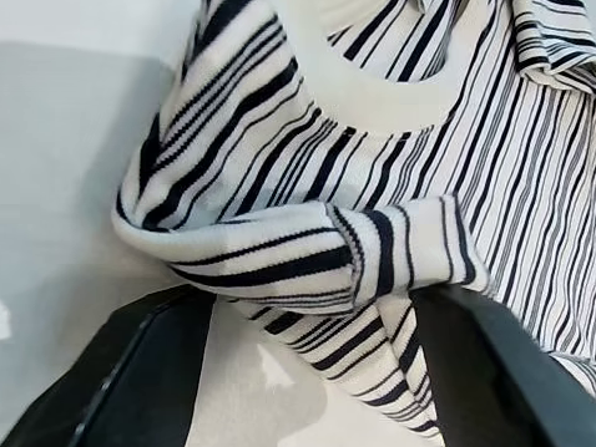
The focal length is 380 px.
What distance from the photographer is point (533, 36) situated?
194 millimetres

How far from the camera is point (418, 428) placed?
13.3 centimetres

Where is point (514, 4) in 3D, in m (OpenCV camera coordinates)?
(0.108, -0.108, 0.195)

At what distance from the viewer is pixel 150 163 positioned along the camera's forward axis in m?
0.09

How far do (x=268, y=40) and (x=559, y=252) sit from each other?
0.20 m

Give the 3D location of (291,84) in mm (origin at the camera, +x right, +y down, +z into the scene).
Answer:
(-2, -34, 99)

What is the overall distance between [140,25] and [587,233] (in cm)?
26.0

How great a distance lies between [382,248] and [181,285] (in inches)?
1.82

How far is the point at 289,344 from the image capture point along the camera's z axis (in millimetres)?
109

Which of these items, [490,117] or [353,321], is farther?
[490,117]

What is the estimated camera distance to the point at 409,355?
109 millimetres

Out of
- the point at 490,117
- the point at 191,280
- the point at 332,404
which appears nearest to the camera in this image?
the point at 191,280

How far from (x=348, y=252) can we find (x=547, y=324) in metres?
0.17

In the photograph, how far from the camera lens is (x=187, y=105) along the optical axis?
8.8 centimetres

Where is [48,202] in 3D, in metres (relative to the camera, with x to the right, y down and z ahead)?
(-0.056, -0.004, 0.089)

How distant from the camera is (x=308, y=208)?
0.268 ft

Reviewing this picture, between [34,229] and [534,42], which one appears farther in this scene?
[534,42]

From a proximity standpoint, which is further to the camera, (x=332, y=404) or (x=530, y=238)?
(x=530, y=238)

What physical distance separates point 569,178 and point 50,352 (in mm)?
260

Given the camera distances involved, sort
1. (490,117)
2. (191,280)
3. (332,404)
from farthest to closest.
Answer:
(490,117), (332,404), (191,280)

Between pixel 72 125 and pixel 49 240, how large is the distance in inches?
1.07

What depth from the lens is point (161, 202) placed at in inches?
3.45

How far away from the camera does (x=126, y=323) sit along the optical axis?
0.07 m
